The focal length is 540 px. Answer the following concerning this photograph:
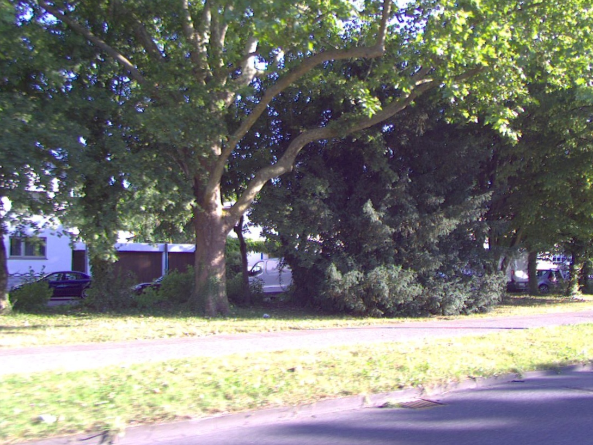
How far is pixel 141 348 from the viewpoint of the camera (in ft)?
30.0

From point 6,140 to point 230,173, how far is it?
378 inches

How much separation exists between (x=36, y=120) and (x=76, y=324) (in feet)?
15.4

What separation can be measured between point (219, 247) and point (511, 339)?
328 inches

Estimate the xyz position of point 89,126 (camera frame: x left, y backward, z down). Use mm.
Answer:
(5557, -14226, -2479)

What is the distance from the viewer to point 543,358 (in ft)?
29.3

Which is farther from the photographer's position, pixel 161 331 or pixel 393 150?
pixel 393 150

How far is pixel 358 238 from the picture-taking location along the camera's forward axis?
58.7 feet

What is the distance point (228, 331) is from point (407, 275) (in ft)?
23.3

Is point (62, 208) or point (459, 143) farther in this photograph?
point (459, 143)

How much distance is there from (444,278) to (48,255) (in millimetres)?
25118

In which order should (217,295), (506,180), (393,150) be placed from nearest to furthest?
(217,295)
(393,150)
(506,180)

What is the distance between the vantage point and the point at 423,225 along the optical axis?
1649 centimetres

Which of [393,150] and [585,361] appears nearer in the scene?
[585,361]

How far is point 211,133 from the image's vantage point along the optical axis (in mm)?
12778

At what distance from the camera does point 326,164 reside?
756 inches

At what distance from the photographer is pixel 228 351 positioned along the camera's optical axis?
8780 millimetres

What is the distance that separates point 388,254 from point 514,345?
6566mm

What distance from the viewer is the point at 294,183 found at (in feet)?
59.9

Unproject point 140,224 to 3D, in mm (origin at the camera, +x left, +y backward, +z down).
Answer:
(3984, -13451, 51)

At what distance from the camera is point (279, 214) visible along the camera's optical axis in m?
16.6

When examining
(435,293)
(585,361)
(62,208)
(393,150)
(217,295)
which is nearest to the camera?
(585,361)

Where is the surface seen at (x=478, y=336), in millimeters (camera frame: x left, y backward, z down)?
(-3841, -11449, 2333)
